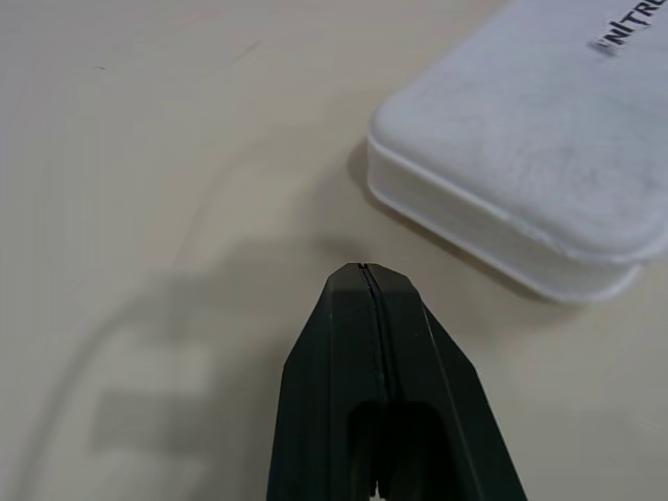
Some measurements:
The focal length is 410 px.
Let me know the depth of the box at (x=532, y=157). About 10.7 cm.
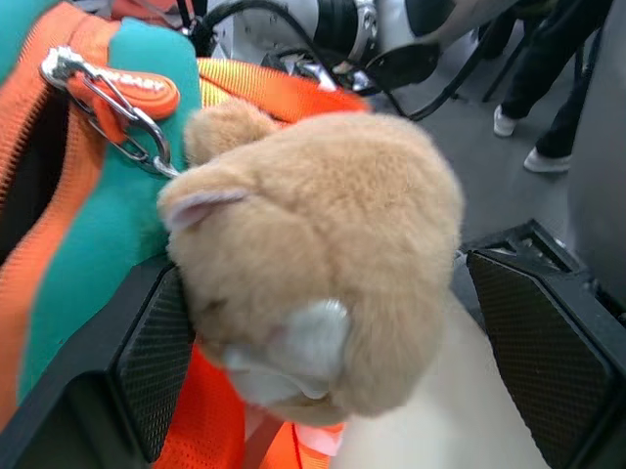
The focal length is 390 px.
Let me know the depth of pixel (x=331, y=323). About 7.6 cm.
